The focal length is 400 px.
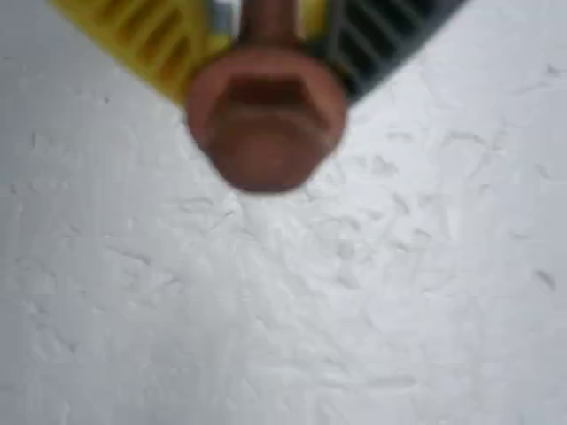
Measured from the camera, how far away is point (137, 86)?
9.04 inches

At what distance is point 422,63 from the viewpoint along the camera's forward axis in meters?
0.215

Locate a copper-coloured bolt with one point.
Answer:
(266,124)

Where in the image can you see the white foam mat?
[284,311]

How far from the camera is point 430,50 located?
213 millimetres
